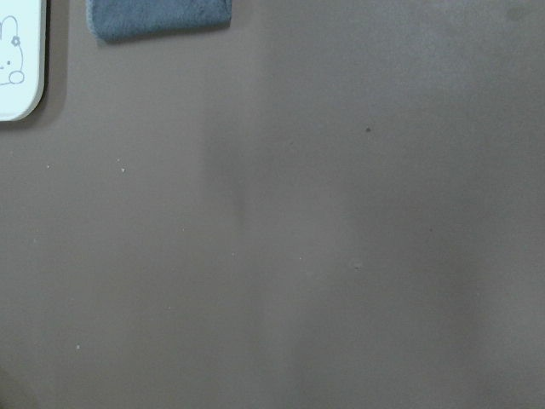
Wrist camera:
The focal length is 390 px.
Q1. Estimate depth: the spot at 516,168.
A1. The depth is 245mm.

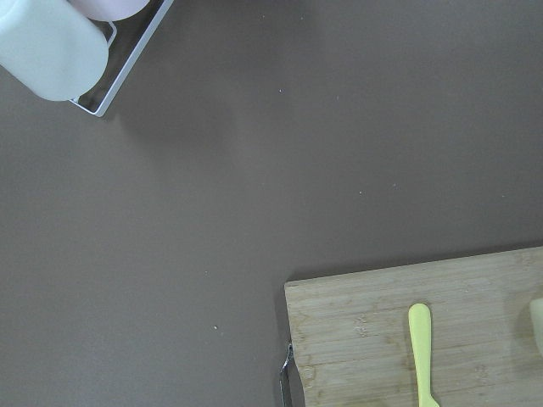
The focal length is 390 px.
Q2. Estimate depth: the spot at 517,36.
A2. The depth is 407mm.

